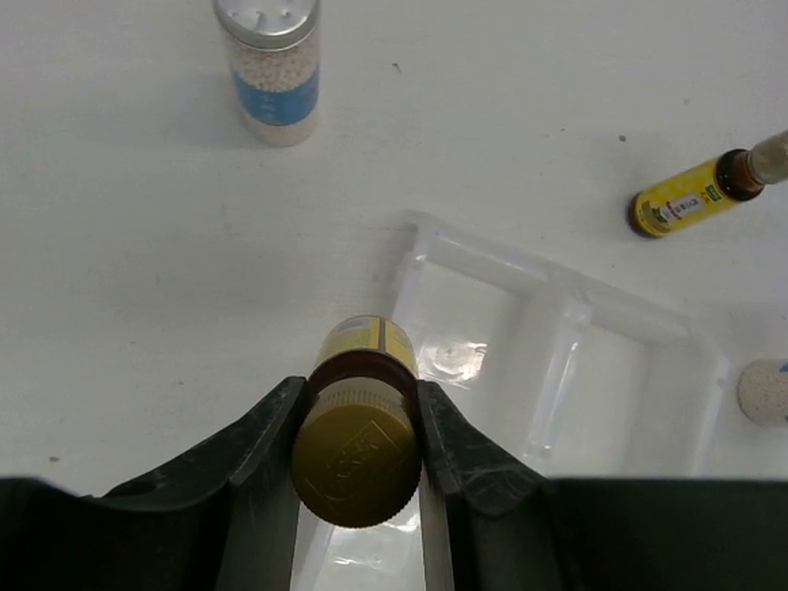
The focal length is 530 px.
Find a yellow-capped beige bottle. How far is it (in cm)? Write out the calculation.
Position in the image: (731, 179)
Opposite edges: (716, 158), (737, 204)
Span in pixels = sqrt((737 - 716)^2 + (204 - 158)^2) = 51 px
Physical span ≈ 3.4 cm
Depth = focal length * physical span / span in pixels = 530 * 3.4 / 51 = 35.3 cm
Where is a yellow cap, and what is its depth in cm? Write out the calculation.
Position in the image: (357, 461)
Opposite edges: (336, 383), (371, 525)
Span in pixels = sqrt((371 - 336)^2 + (525 - 383)^2) = 146 px
Physical span ≈ 3.1 cm
Depth = focal length * physical span / span in pixels = 530 * 3.1 / 146 = 11.3 cm
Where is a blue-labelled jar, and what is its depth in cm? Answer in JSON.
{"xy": [270, 34], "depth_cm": 28.9}
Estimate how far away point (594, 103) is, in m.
0.463
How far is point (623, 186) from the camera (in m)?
0.461
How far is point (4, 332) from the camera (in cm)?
39.3
